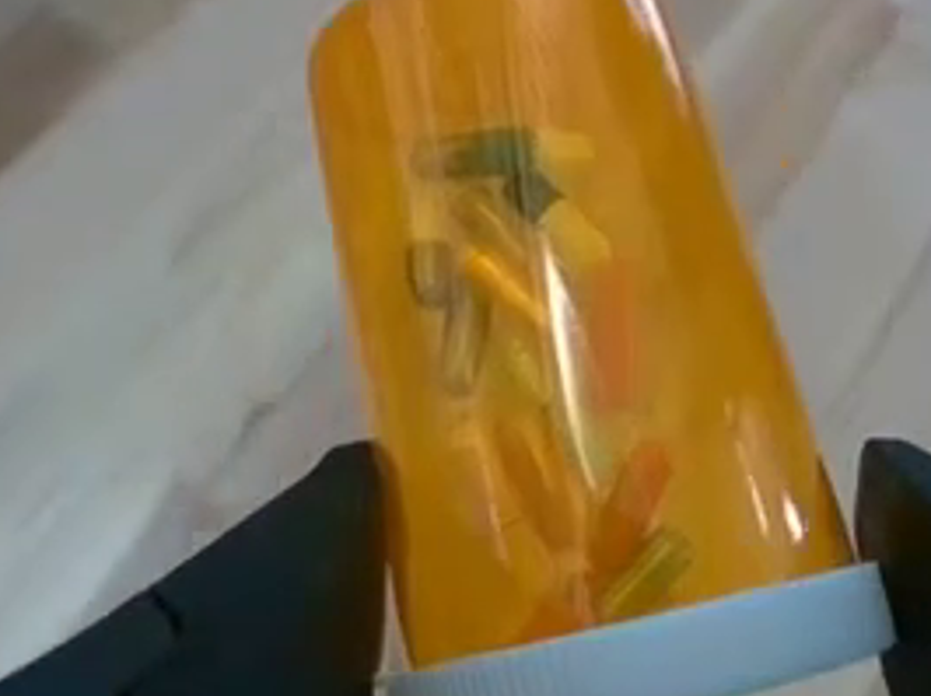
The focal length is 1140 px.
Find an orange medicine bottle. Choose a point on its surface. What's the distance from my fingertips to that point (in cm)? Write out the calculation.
Where the fingertips would meet: at (617, 503), depth ≈ 11.0 cm
Orange medicine bottle: at (565, 330), depth ≈ 9.3 cm
Forward = object depth − fingertip depth = 9.3 − 11.0 = -1.7 cm
Right of the fingertips ≈ -0.6 cm
Down from the fingertips ≈ -1.7 cm
Total distance = √(forward² + right² + down²) = √((-1.7)² + (-0.6)² + (-1.7)²) = 2.5 cm
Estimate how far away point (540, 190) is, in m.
0.10
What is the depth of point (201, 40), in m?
0.33
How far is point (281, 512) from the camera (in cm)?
9.0
